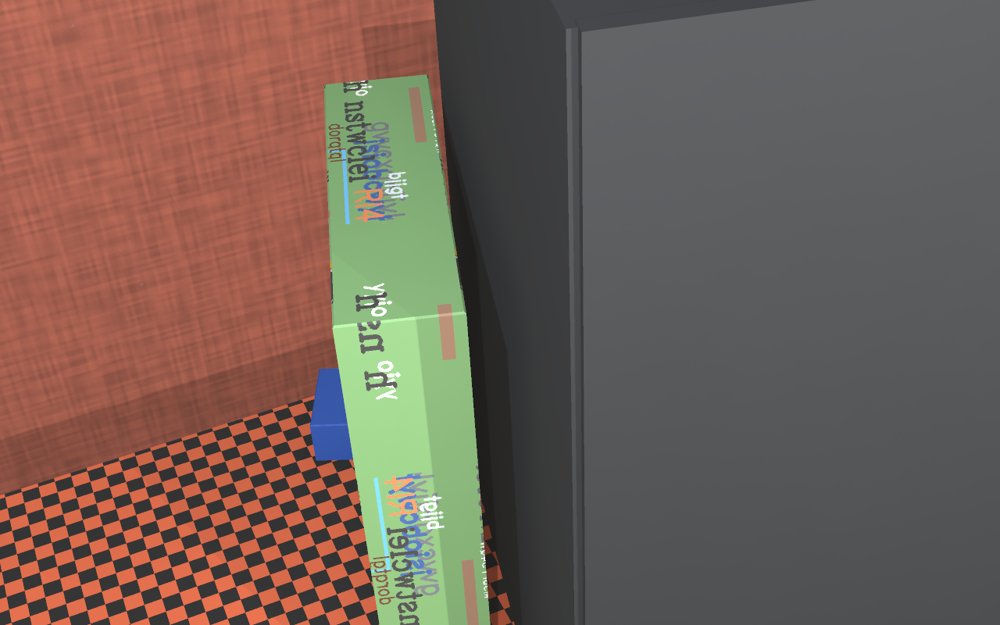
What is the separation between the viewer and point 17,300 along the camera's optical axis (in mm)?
1080

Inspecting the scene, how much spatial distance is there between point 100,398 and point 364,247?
671 millimetres

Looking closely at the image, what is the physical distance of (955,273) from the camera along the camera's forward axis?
0.458 meters

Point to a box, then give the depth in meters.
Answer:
(404, 352), 0.543 meters

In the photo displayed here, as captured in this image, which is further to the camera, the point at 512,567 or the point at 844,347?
the point at 512,567

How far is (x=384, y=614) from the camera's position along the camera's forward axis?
2.111 ft

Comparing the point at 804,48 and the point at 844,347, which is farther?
the point at 844,347

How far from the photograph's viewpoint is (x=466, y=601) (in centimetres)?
64.4

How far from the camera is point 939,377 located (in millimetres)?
489

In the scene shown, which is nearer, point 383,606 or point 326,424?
point 383,606

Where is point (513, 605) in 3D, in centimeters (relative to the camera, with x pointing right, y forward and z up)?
(0.8, 76.1, -16.5)

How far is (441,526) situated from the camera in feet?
2.000

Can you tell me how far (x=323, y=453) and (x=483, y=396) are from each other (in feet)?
0.589

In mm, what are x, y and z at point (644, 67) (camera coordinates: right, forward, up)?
(41, 384, 70)

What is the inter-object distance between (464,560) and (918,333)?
9.78 inches

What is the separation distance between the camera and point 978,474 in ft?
1.730

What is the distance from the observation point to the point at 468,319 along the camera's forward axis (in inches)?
29.77

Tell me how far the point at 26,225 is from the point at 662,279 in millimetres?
744
